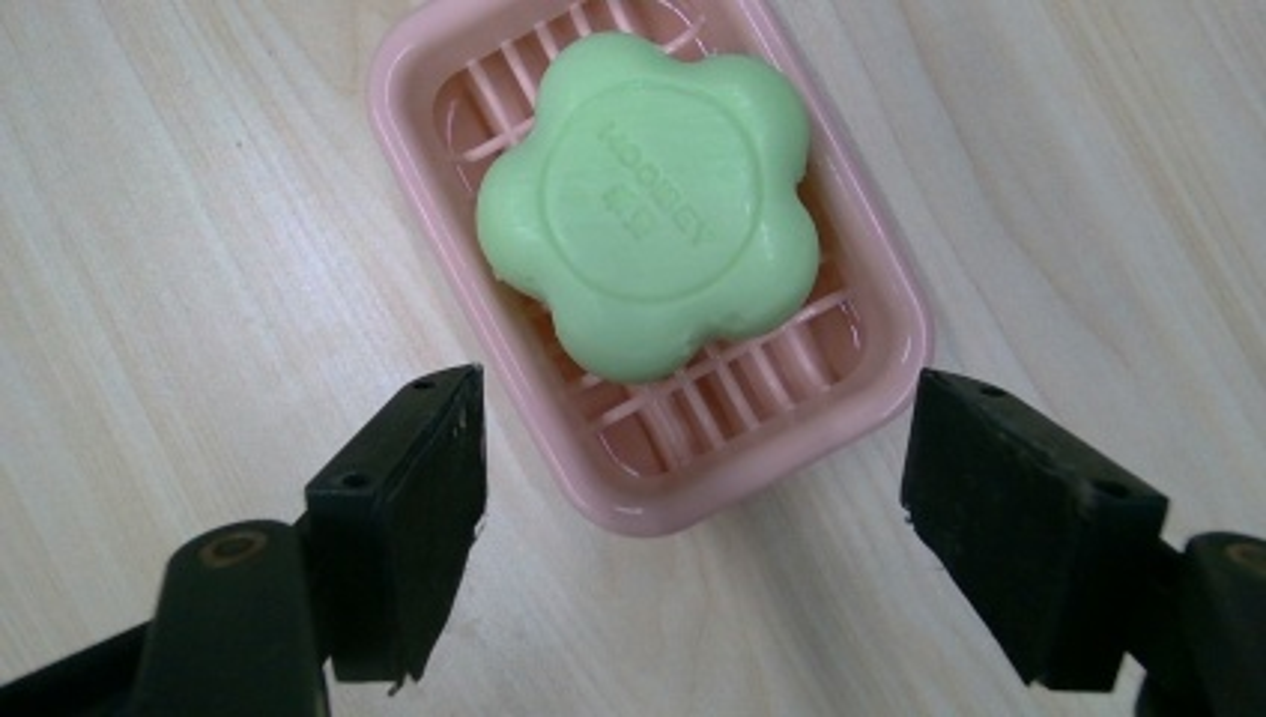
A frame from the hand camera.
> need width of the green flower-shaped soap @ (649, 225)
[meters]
about 0.058m
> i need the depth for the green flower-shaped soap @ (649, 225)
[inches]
about 4.5in
